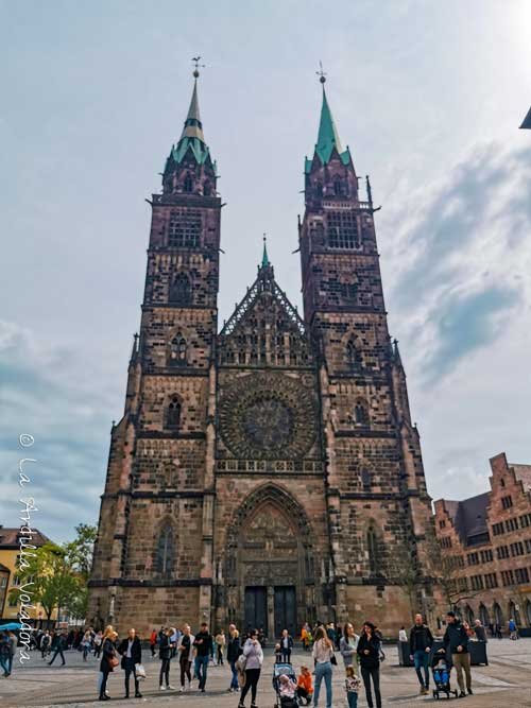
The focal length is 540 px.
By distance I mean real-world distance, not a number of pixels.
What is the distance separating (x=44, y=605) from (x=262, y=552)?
998 inches

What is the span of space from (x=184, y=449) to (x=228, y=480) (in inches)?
124

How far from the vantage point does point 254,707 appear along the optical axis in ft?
31.0

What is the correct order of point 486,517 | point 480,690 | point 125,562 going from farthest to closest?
point 486,517
point 125,562
point 480,690

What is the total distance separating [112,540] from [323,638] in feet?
68.2

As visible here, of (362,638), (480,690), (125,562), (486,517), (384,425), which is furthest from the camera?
(486,517)

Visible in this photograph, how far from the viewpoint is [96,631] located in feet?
83.9

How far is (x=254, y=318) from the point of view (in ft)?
114

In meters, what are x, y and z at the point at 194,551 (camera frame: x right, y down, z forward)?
(-3.65, 10.22, 27.83)

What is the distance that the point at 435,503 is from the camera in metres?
56.1

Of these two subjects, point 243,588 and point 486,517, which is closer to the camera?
point 243,588

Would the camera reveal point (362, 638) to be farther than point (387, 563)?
No

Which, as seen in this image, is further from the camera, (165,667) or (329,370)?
(329,370)

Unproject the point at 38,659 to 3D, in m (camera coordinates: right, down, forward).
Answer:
(-9.95, 13.42, 23.59)

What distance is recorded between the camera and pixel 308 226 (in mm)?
39312

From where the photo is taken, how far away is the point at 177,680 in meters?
14.9

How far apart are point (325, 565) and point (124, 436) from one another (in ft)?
42.2

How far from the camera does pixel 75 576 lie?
149 feet

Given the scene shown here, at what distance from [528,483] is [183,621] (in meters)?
31.2

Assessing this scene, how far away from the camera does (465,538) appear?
50719mm

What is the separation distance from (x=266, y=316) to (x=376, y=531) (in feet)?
47.7

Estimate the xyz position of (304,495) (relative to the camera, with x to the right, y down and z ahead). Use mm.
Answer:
(2133, 7773, 29594)

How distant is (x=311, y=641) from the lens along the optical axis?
2462 cm
